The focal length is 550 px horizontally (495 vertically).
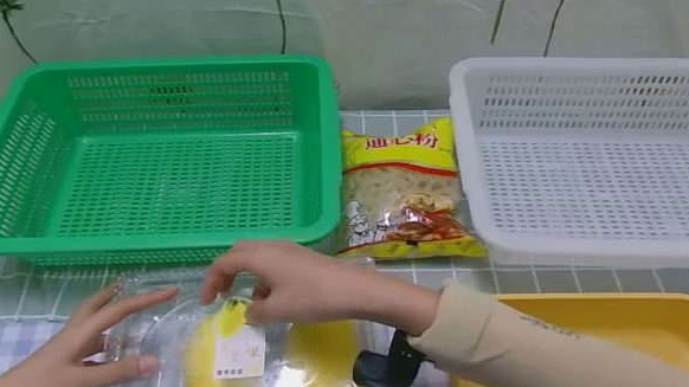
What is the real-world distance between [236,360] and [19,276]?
11.11 inches

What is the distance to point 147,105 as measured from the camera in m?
0.719

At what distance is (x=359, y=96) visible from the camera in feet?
2.359

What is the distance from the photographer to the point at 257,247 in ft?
1.296

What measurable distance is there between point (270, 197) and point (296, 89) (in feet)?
0.459

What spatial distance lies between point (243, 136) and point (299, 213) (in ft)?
0.488

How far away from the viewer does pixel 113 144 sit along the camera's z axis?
0.657m

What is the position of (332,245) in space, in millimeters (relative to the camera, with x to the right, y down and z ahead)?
(-12, 58, 565)

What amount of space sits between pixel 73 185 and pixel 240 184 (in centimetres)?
18.8

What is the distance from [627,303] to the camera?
47.0 centimetres

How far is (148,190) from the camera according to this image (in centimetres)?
62.0

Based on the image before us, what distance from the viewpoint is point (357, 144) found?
61.1 centimetres

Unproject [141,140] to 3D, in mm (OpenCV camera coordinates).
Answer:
(-247, -72, 665)

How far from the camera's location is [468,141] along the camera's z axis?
54.4cm

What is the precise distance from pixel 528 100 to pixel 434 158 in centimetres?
14.9

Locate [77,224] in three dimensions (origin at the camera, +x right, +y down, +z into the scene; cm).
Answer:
(-28.7, 3.6, 58.6)

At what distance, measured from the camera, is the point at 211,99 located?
0.733 meters
